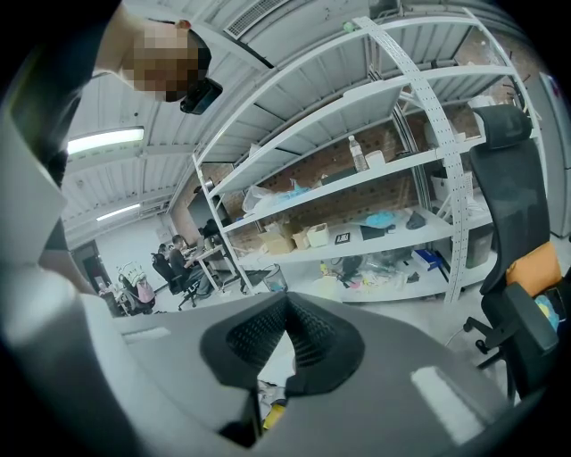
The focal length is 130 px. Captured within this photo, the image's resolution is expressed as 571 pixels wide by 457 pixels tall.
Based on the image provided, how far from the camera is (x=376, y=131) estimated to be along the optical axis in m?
0.921

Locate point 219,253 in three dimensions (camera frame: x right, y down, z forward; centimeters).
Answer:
(-159.2, 61.6, 291.9)

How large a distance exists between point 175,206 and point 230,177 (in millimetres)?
4106

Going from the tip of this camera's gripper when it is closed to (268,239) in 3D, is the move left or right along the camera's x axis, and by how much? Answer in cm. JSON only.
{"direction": "left", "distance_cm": 15.3}

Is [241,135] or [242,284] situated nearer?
[241,135]

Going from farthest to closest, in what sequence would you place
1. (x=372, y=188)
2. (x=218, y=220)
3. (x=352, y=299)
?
(x=218, y=220), (x=372, y=188), (x=352, y=299)

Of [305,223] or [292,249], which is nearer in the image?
[292,249]

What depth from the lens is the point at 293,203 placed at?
0.892 metres

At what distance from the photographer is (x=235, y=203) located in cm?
212.9

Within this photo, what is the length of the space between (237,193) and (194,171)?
148.5 cm

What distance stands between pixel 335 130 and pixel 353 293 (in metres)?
1.305

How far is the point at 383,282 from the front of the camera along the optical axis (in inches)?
33.65

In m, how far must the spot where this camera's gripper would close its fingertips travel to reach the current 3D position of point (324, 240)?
0.912

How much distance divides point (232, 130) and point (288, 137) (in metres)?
0.671

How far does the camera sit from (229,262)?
251.5cm

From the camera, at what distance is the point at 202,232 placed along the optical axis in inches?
87.06

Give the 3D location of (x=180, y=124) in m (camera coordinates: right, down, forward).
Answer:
(-1.688, -1.618, 1.488)

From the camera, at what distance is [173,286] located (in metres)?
1.871

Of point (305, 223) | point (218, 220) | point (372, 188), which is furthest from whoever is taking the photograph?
point (305, 223)

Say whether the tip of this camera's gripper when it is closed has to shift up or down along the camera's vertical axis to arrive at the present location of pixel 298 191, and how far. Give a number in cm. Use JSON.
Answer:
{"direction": "up", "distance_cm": 29.9}

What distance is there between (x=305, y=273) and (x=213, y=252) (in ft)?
5.939

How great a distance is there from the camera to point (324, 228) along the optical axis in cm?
107.5

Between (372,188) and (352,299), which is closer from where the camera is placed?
(352,299)

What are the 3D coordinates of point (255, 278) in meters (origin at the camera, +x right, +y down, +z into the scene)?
(-0.535, 0.867, 2.161)

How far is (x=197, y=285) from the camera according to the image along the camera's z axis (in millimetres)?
2132

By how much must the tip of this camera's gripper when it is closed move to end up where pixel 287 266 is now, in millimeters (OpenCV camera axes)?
(12, 480, 1657)

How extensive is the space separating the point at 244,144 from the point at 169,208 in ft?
14.254
